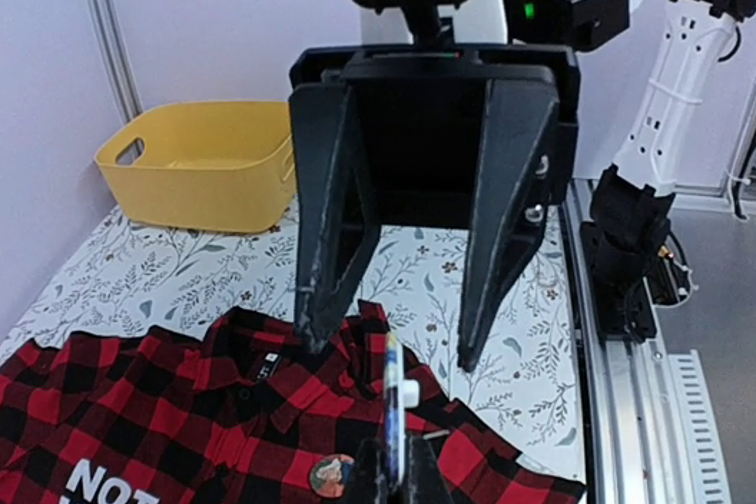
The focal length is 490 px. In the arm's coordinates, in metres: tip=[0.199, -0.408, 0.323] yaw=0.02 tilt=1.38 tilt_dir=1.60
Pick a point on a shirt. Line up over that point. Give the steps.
Shirt: pixel (165, 444)
Going straight down, the gripper lands at: (394, 456)
Gap right in the image ≈ -0.229 m
Gap up in the image ≈ 0.142 m
Image right, in the arm's axes = (cos(yaw), sin(yaw)) = (cos(0.02), sin(0.02)) = (1.000, 0.020)
Image up, in the arm's axes = (-sin(yaw), cos(yaw)) = (-0.020, 1.000)
Move = gap right · image right + gap up · image up = -0.229 · (1.000, 0.020) + 0.142 · (-0.020, 1.000) = (-0.232, 0.137) m
Goal = tip + move = (0.199, -0.408) + (-0.232, 0.137) = (-0.033, -0.271) m
Length of the move = √((-0.232)² + 0.137²) = 0.269 m
Lined up to begin with (within 0.02 m)? 0.269 ≥ 0.02, so no
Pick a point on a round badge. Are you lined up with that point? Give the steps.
Round badge: pixel (331, 473)
Going straight down, the gripper lands at: (394, 456)
Gap right in the image ≈ -0.064 m
Gap up in the image ≈ 0.122 m (as if seen from straight overhead; perspective puts the point's pixel below the landing spot)
Image right, in the arm's axes = (cos(yaw), sin(yaw)) = (cos(0.02), sin(0.02)) = (1.000, 0.020)
Image up, in the arm's axes = (-sin(yaw), cos(yaw)) = (-0.020, 1.000)
Move = gap right · image right + gap up · image up = -0.064 · (1.000, 0.020) + 0.122 · (-0.020, 1.000) = (-0.066, 0.121) m
Goal = tip + move = (0.199, -0.408) + (-0.066, 0.121) = (0.133, -0.287) m
Length of the move = √((-0.066)² + 0.121²) = 0.138 m
Lined up (within 0.02 m)? 0.138 ≥ 0.02, so no
